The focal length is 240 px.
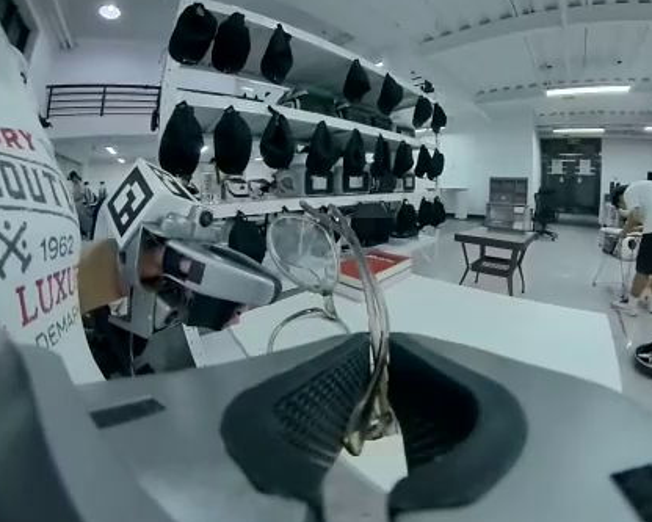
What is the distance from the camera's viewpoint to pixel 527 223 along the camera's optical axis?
3605 mm

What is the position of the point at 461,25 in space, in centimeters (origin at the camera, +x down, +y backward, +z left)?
(-248.5, -144.6, -131.7)

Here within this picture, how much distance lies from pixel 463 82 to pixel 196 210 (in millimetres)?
4363

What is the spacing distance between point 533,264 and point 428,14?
338.9cm

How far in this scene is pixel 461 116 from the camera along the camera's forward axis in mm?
3954

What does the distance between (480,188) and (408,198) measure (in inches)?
155.12

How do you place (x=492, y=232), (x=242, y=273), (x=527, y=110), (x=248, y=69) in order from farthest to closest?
(x=527, y=110), (x=492, y=232), (x=248, y=69), (x=242, y=273)

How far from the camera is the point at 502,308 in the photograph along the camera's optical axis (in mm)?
535

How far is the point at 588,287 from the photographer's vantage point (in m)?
1.602

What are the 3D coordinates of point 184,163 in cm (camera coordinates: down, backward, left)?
(-30.3, -73.9, 49.8)

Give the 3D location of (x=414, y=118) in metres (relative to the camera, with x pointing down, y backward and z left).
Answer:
(-1.079, -1.485, -0.640)

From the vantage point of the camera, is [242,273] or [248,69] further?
[248,69]

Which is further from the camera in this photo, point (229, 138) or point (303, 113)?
point (303, 113)

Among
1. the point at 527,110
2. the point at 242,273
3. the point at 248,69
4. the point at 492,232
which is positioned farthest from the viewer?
the point at 527,110

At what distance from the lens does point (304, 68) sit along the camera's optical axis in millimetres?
1129

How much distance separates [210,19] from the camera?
1.915ft

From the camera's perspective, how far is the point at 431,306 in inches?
24.14

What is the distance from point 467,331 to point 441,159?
166.0cm

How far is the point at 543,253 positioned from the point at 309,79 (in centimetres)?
399.7

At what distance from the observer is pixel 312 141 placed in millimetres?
1028

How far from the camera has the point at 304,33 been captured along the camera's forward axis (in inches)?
32.67

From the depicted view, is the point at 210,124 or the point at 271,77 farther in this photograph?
the point at 210,124

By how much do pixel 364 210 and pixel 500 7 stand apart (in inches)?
96.81
